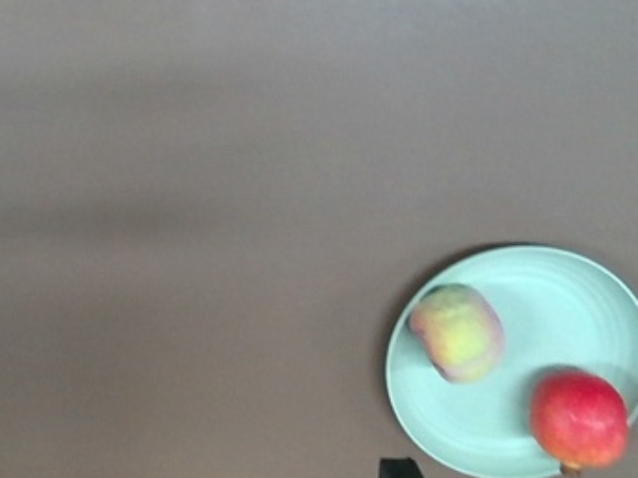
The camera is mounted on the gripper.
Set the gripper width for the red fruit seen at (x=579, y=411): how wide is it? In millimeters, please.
Maybe 76 mm.
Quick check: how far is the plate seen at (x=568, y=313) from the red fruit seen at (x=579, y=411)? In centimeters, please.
That's roughly 8.6 cm.
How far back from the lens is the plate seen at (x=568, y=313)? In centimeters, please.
Roughly 62.3 cm from the viewpoint.
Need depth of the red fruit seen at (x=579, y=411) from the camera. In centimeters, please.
About 58.2 cm from the camera.
